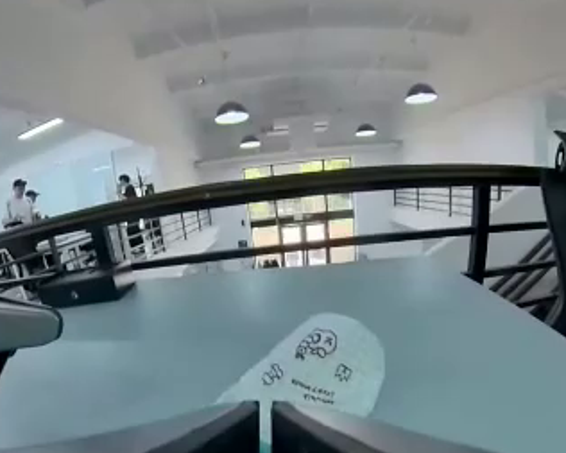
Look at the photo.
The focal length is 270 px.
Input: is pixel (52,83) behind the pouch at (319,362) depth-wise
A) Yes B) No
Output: A
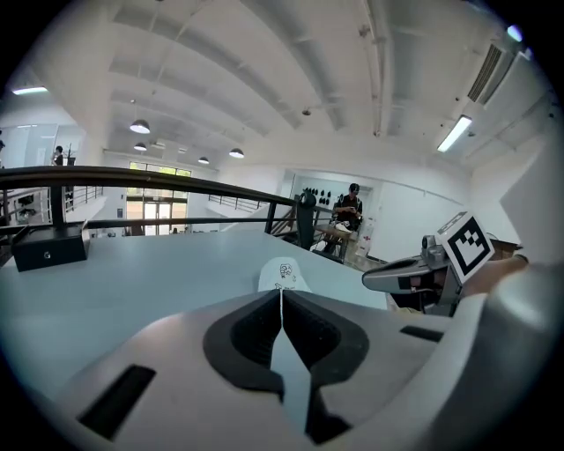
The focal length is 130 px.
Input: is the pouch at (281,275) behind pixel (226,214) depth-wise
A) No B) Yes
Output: A
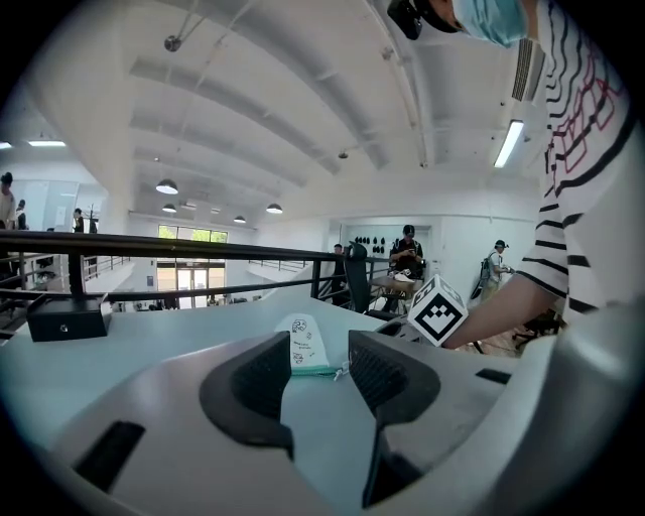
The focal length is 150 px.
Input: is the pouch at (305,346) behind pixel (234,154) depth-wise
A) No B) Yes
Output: A
